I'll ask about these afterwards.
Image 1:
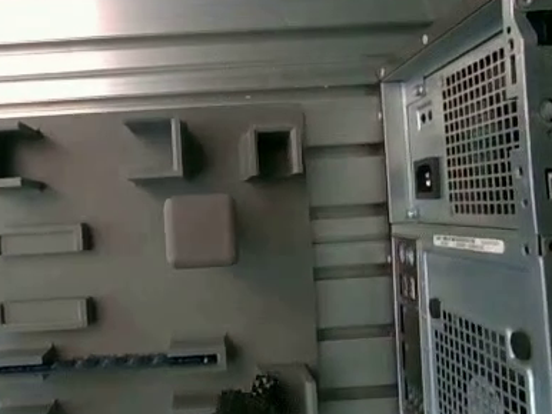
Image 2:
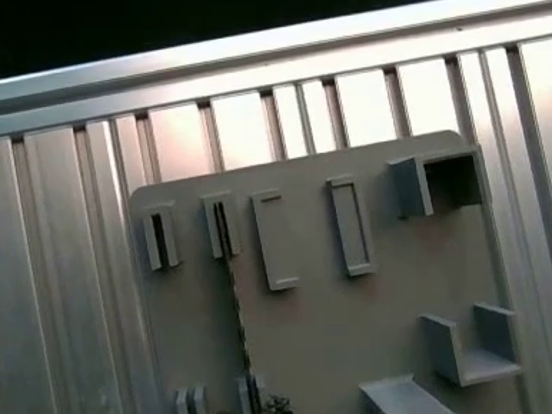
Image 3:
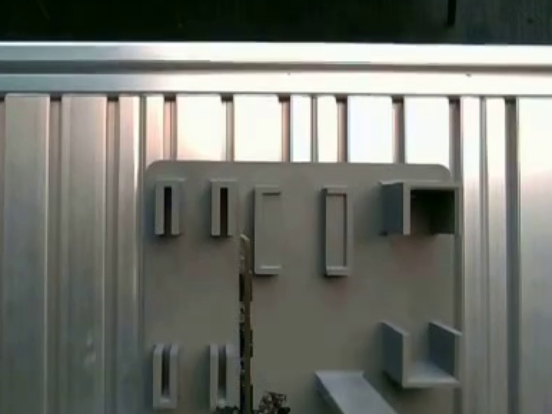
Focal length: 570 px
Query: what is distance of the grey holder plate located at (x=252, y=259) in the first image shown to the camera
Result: It's roughly 0.367 metres from the lens.
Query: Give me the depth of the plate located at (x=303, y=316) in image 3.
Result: 0.388 metres or so.
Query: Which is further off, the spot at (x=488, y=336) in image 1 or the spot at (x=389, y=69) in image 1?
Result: The farther one is the spot at (x=389, y=69) in image 1.
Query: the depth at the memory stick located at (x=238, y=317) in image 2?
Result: About 0.336 metres.
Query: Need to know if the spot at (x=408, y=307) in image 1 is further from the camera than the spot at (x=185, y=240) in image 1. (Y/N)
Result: Y.
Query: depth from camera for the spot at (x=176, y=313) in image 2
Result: I'd say 0.339 metres.
